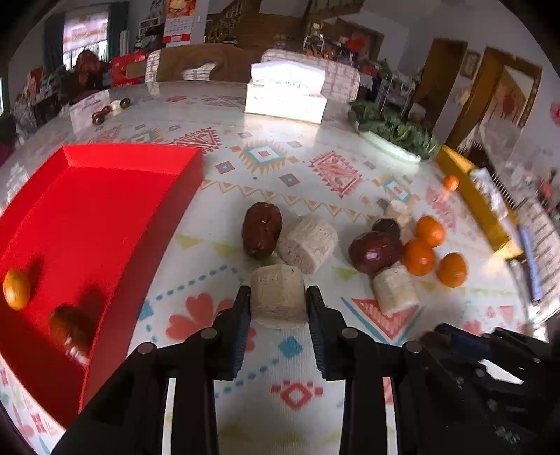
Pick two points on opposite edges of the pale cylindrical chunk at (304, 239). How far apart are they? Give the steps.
Physical size ≈ 3.0 cm
Opposite edges: (292, 228), (326, 260)
Apparent size = sqrt((326 - 292)^2 + (260 - 228)^2) = 47 px
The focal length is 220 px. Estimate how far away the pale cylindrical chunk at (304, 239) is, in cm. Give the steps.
Depth = focal length * physical size / apparent size = 220 * 3.0 / 47 = 14.0 cm
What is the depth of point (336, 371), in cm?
6.5
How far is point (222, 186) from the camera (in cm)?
19.9
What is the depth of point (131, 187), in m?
0.173
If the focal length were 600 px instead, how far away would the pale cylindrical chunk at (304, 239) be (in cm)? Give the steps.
Depth = focal length * physical size / apparent size = 600 * 3.0 / 47 = 38.3 cm
